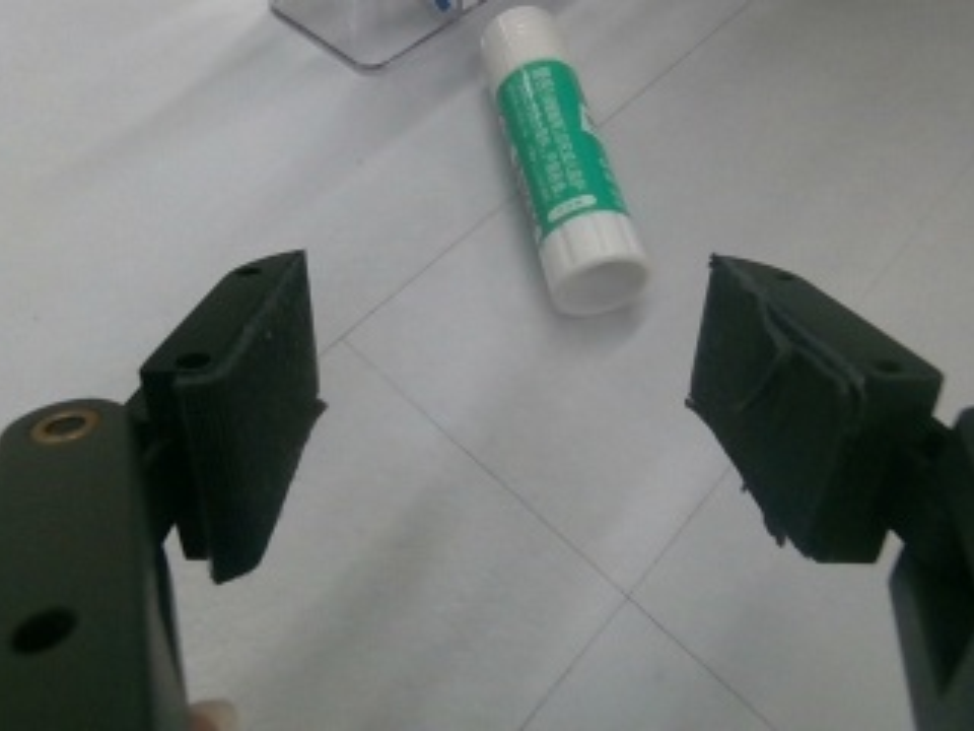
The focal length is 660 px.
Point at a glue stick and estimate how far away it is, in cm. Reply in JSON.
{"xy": [561, 162], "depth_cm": 16.8}
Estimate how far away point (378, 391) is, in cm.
16.5
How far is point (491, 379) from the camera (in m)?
0.166
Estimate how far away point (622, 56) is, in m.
0.224
